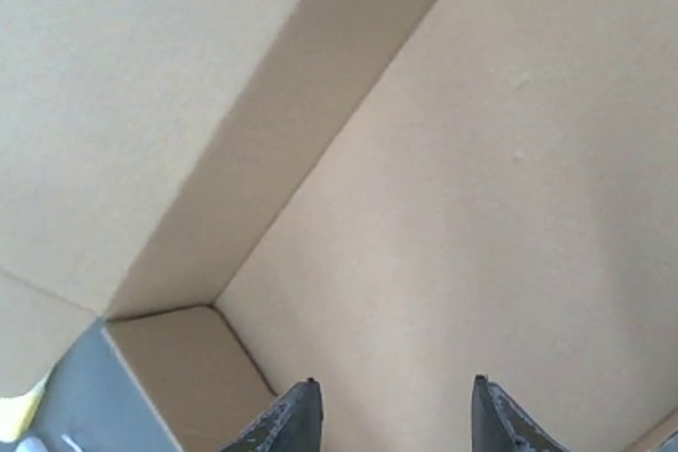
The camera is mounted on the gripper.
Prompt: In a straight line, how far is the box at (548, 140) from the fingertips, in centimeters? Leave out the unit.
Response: 15.1

